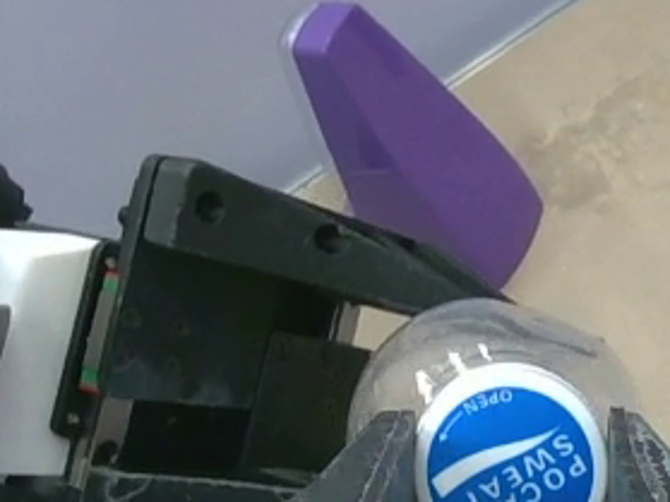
| point (87, 6) compared to point (231, 335), nearer | point (231, 335) |
| camera-to-point (469, 171) distance (centimetres) | 58 |
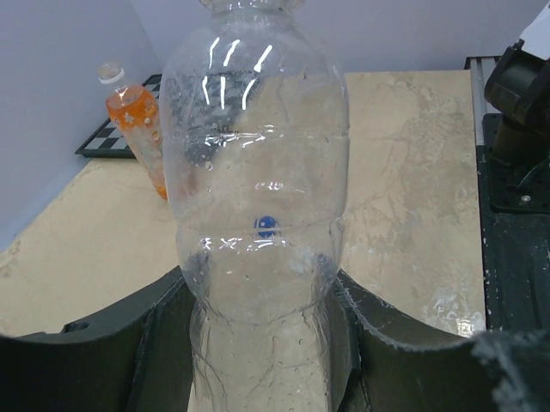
| point (530, 59) compared to point (322, 263), nearer | point (322, 263) |
| camera-to-point (347, 54) distance (centimetres) | 71 |
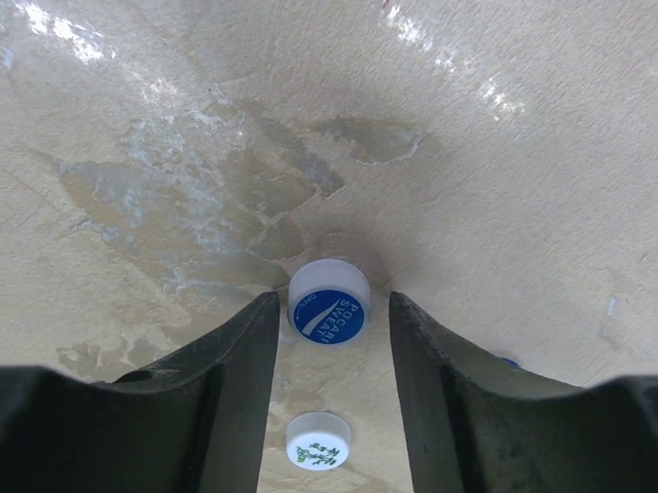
| point (387, 338) compared to point (185, 78), nearer | point (185, 78) |
| camera-to-point (520, 439) distance (centimetres) | 5 |
